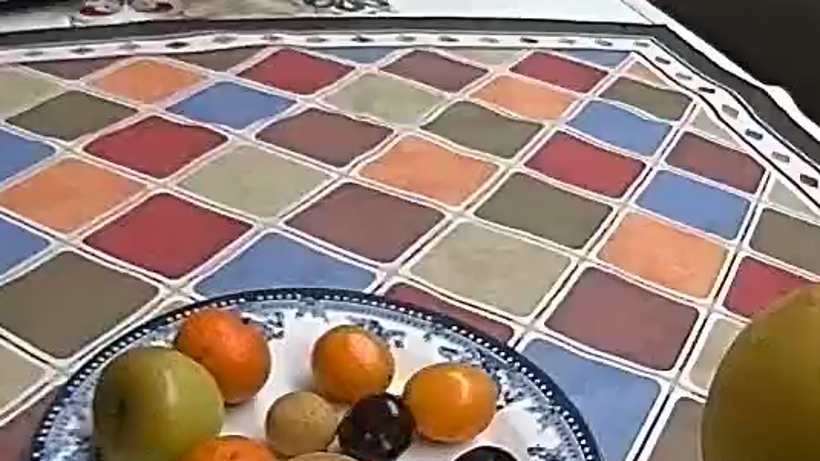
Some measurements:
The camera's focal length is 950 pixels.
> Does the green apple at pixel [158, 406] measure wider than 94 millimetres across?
no
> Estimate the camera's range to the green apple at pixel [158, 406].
It's about 325 millimetres away.
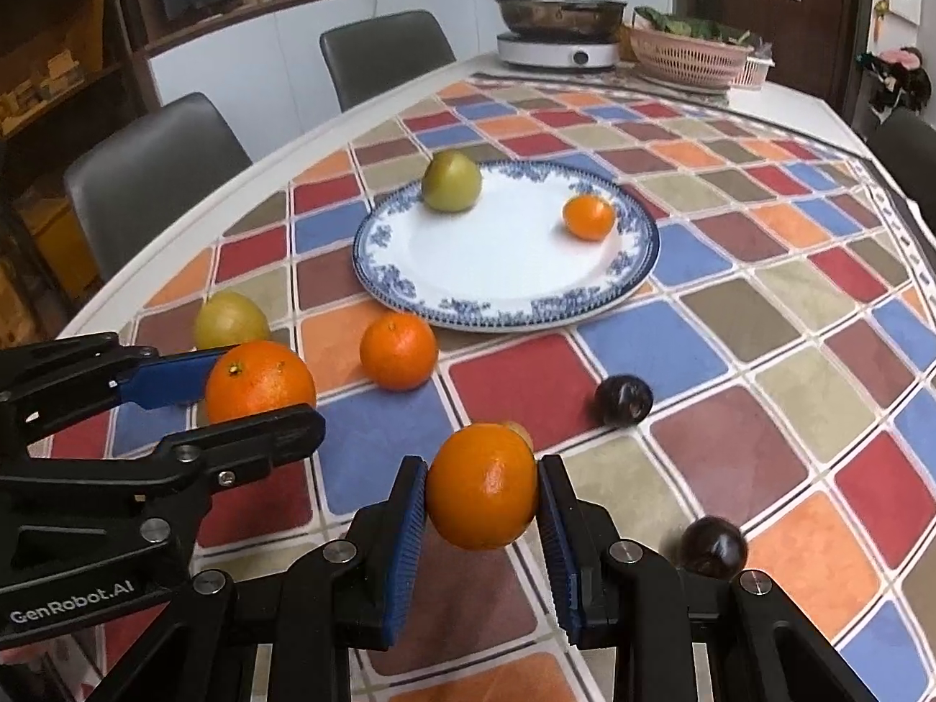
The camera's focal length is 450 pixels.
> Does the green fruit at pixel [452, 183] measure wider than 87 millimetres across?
no
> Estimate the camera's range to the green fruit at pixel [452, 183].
It's about 314 millimetres away.
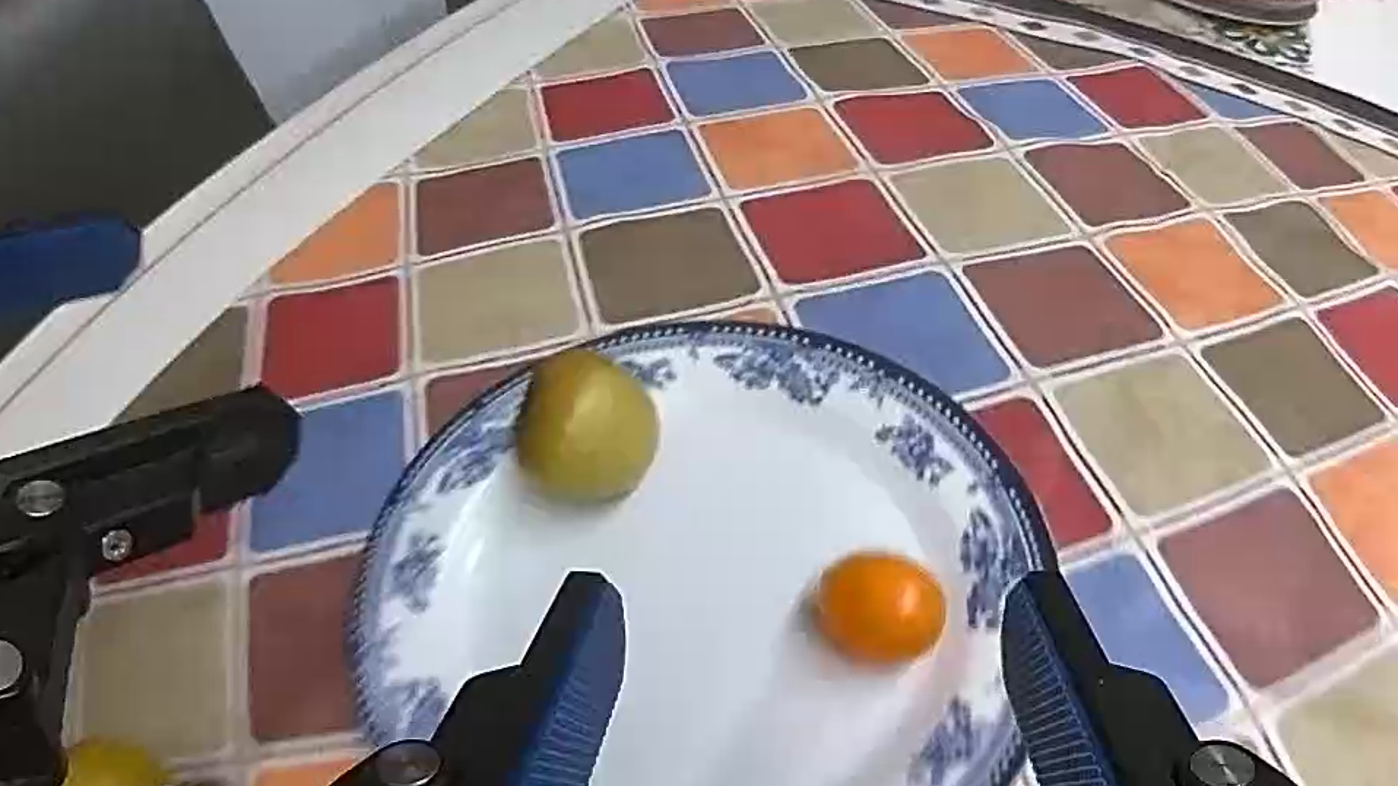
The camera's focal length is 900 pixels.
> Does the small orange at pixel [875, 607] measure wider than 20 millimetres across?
yes
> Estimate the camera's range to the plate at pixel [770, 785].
It's about 225 millimetres away.
